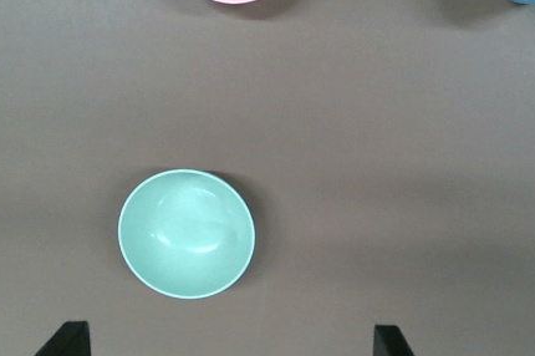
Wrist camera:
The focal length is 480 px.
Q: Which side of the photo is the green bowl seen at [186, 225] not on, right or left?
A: right
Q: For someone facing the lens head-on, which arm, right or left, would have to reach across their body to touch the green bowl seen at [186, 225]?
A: left
